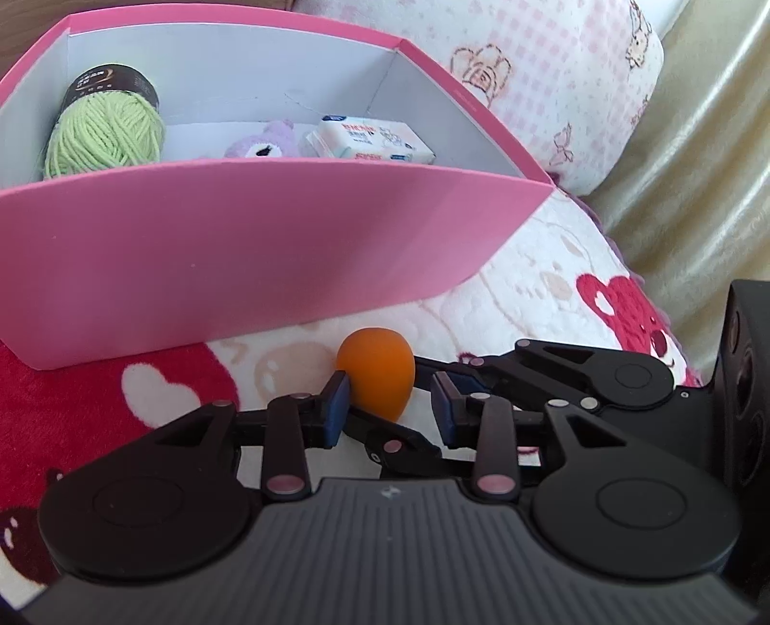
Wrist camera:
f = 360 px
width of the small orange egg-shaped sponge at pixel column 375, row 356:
37mm
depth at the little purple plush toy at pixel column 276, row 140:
216mm
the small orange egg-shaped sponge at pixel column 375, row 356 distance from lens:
155mm
